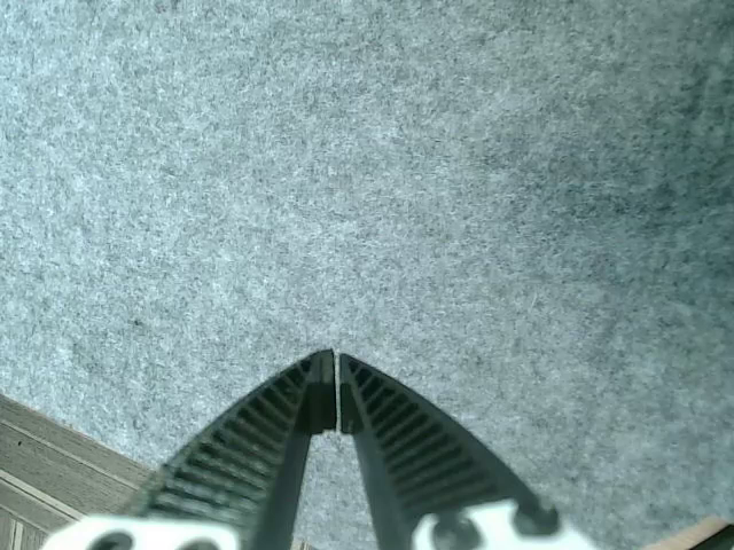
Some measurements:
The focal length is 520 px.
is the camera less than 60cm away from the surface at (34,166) yes
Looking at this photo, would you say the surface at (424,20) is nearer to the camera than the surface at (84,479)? yes
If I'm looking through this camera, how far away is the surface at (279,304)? 24.7cm
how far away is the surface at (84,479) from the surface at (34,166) 127.1cm
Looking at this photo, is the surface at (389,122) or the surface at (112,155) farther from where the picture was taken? the surface at (112,155)
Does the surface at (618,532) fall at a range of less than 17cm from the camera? no
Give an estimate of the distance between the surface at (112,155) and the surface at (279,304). 11.7cm
